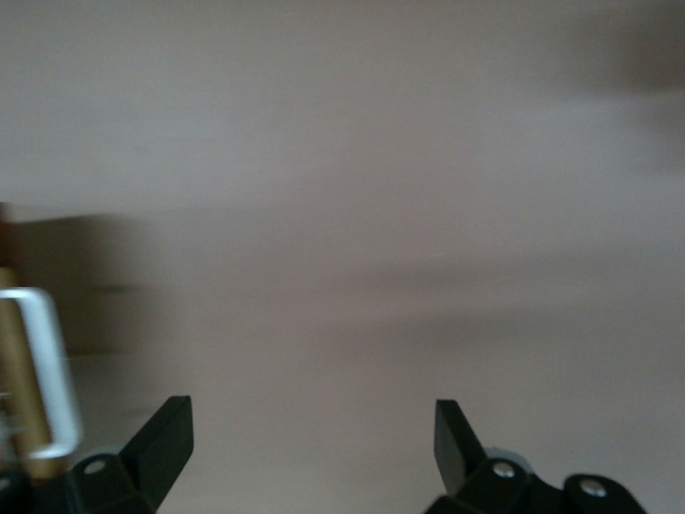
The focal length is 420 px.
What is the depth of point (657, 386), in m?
0.566
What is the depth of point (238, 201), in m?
0.503
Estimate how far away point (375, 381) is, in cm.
54.7
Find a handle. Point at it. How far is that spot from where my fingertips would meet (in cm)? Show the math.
Where the fingertips would meet: pixel (317, 409), depth ≈ 16.4 cm
Handle: pixel (36, 305), depth ≈ 37.6 cm
Ahead = object depth - fingertip depth = 37.6 - 16.4 = 21.2 cm
Right of the fingertips ≈ -27.2 cm
Down from the fingertips ≈ -1.7 cm
Total distance = √(ahead² + right² + down²) = √(21.2² + (-27.2)² + (-1.7)²) = 34.5 cm
